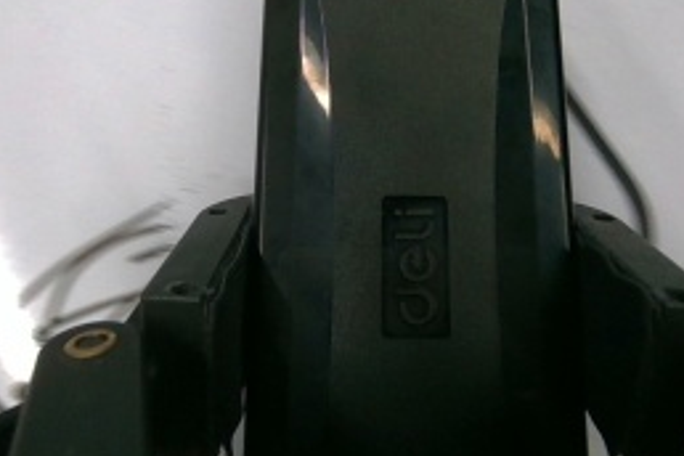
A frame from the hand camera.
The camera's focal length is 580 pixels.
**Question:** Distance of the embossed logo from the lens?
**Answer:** approximately 0.076 metres

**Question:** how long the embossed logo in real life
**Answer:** approximately 0.018 metres

